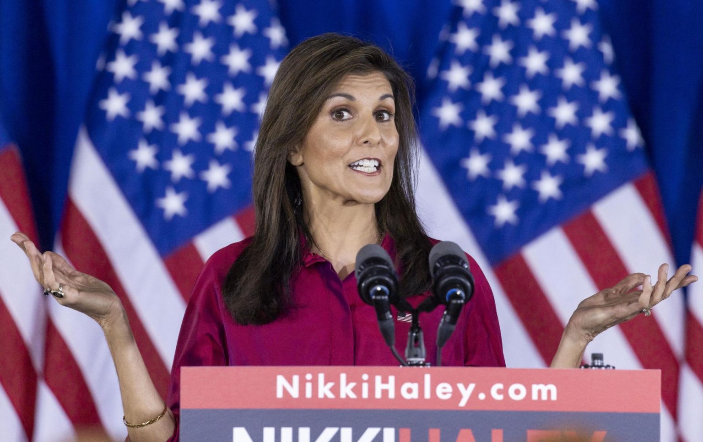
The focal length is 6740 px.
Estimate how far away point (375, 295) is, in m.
8.486
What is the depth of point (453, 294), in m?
8.482
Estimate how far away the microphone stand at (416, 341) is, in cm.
849.7
